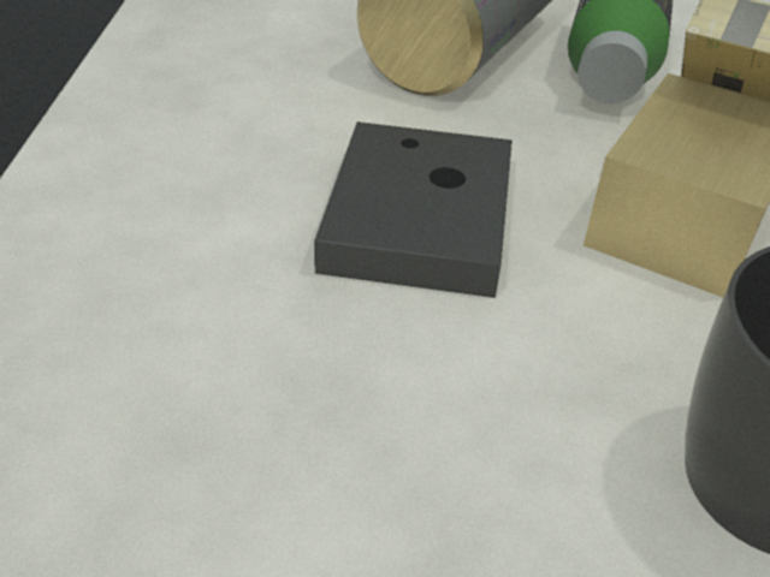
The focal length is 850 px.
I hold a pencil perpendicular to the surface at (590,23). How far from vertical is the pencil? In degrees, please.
56
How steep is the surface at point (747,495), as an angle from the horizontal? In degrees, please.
82
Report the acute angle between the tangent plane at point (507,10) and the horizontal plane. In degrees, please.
77
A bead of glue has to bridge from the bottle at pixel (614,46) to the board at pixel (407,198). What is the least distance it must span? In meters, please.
0.06
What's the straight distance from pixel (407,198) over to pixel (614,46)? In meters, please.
0.13
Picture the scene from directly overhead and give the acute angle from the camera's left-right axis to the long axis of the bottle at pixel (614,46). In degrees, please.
73
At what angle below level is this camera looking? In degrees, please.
42
